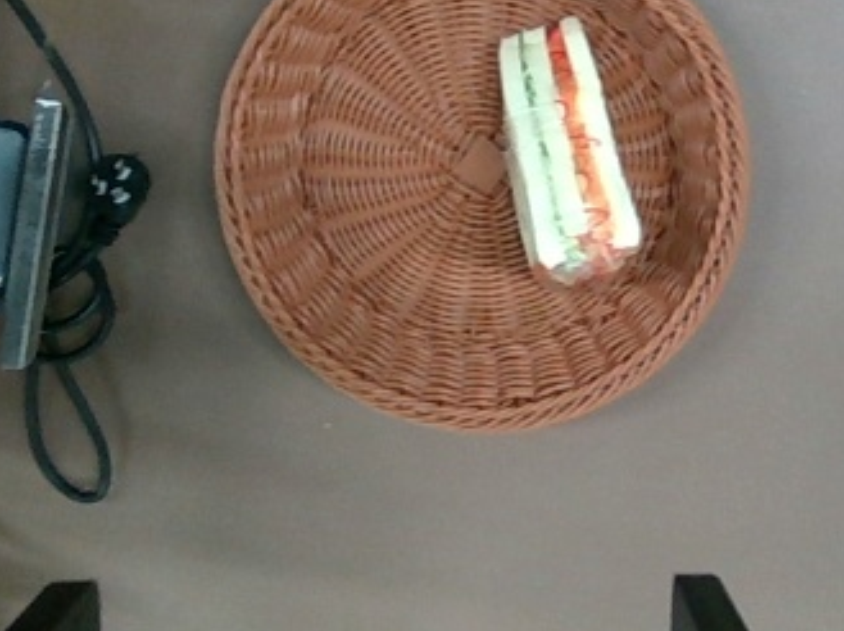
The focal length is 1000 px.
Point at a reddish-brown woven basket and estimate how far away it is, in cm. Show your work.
Pixel: (360, 175)
Opposite edges: (216, 166), (747, 166)
Apparent size = 747 − 216 = 531 px
Physical size ≈ 29.3 cm
Depth = focal length × physical size / apparent size = 1000 × 29.3 / 531 = 55.2 cm
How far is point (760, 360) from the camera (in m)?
0.60
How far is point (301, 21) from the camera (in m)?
0.55
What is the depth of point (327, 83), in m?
0.57
